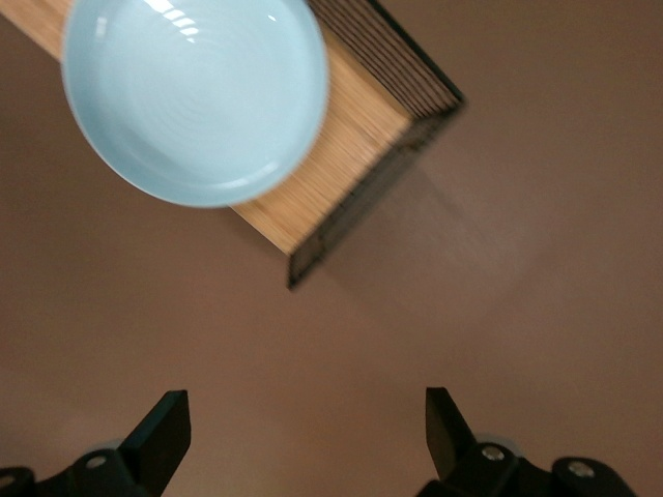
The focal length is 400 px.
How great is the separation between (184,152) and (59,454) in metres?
0.49

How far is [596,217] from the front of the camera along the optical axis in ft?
1.69

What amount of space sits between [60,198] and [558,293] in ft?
2.10

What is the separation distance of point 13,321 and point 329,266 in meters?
0.40

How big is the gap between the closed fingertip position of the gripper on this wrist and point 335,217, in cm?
21.8

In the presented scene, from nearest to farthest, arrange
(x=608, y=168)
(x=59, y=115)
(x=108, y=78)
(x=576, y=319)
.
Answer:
(x=108, y=78)
(x=59, y=115)
(x=608, y=168)
(x=576, y=319)

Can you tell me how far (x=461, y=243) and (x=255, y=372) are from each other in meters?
0.32

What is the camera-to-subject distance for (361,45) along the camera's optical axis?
0.31 metres

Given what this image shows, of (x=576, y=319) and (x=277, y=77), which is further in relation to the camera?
(x=576, y=319)

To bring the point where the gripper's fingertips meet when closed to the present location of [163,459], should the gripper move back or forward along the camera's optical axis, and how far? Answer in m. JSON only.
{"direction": "back", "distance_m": 0.038}

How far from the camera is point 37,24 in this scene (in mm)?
290

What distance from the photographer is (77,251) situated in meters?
0.48

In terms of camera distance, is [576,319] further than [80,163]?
Yes

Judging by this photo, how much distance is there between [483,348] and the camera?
1.791 feet

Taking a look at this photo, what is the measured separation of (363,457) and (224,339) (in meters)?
0.26

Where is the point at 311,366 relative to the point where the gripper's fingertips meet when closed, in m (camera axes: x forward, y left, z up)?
(0.372, 0.019, -0.095)

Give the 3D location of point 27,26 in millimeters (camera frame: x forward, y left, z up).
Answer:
(290, 223, 163)

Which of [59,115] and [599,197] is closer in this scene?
[59,115]

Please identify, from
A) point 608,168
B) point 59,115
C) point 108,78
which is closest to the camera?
point 108,78

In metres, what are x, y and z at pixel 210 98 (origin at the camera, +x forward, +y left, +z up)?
(0.305, 0.094, 0.116)

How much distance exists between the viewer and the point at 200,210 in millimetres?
479

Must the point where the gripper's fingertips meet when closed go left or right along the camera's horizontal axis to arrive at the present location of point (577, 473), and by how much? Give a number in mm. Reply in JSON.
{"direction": "right", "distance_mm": 68}

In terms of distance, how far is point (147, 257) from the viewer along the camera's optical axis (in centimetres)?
49.0

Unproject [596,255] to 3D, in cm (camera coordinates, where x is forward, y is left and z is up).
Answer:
(52.6, -34.7, -0.7)

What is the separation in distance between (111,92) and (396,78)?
218 millimetres

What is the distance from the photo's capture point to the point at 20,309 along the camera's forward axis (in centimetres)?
49.4

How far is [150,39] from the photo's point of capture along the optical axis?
0.29 meters
